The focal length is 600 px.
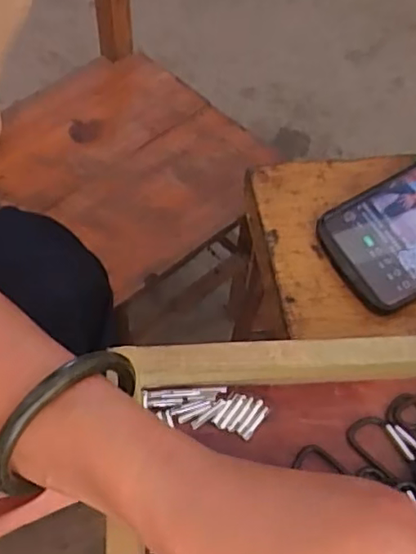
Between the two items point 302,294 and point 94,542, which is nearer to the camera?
point 302,294

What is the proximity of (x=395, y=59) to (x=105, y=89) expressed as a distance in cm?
84.9

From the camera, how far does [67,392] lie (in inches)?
8.73

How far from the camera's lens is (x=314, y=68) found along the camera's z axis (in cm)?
128.9

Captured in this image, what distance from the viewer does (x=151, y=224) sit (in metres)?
0.632

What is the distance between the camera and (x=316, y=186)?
0.424m

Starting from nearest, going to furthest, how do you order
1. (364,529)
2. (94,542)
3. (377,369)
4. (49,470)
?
1. (364,529)
2. (49,470)
3. (377,369)
4. (94,542)

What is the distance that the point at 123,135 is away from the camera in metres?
0.695

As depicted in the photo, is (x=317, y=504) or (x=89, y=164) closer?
(x=317, y=504)

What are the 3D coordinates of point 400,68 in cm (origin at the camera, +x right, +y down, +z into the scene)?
(41.5, -44.8, 134.9)

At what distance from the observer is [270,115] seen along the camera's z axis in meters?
1.199

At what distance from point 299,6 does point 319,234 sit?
1.105m

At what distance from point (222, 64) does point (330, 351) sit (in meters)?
1.007

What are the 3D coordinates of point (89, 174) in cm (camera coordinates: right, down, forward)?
(-13.2, -11.3, 67.0)

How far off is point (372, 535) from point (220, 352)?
5.43 inches

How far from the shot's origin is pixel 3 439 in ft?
0.721

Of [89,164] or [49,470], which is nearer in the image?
[49,470]

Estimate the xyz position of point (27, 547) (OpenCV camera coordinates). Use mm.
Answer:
(-229, 343, 734)

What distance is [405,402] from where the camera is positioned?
32.9 cm

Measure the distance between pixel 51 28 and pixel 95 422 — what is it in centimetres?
124.6

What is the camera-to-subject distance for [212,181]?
2.202 ft

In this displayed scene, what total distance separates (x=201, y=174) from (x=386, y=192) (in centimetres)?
31.4

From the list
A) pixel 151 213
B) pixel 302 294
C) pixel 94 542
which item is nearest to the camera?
pixel 302 294
